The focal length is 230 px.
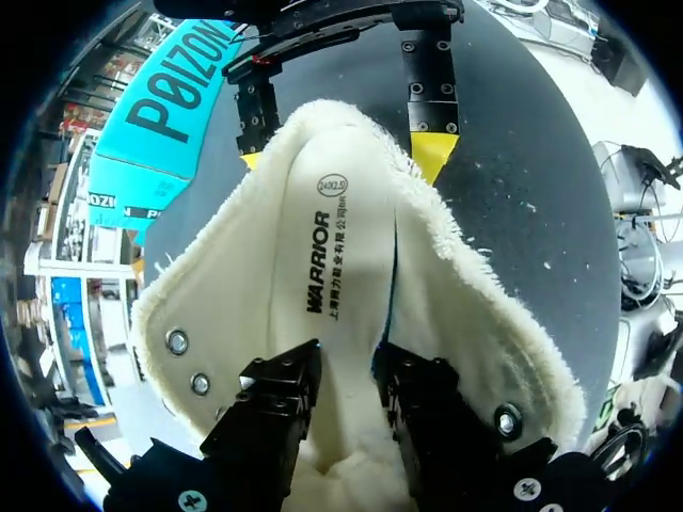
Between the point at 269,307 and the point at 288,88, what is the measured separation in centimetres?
20.2

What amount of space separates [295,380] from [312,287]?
0.05 metres

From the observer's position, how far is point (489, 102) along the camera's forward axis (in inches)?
3.72

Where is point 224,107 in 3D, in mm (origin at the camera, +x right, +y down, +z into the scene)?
(-170, -213, 219)

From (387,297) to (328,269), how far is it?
3.1 cm

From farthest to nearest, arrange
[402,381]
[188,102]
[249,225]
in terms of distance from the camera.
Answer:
1. [188,102]
2. [249,225]
3. [402,381]

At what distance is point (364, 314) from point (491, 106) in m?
0.15

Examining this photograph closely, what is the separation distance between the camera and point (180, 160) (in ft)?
0.67

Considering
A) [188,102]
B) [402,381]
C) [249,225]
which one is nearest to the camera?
[402,381]

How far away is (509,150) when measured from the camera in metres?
0.09

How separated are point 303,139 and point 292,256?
0.209 feet

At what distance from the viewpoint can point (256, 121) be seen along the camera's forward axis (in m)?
0.10

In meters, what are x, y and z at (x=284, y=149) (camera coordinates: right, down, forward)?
(-0.033, -0.057, 0.101)

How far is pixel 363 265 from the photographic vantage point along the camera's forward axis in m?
0.10

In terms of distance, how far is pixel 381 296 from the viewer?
0.333ft

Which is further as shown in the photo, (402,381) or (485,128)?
(485,128)

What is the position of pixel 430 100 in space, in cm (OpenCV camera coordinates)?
(3.3, -6.4, 6.8)

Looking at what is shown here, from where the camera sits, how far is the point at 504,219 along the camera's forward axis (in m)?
0.09

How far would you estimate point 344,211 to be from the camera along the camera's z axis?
10.6cm

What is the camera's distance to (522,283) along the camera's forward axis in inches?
3.48

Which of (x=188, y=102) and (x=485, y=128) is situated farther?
(x=188, y=102)

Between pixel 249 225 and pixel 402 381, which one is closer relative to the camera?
pixel 402 381

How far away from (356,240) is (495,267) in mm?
71
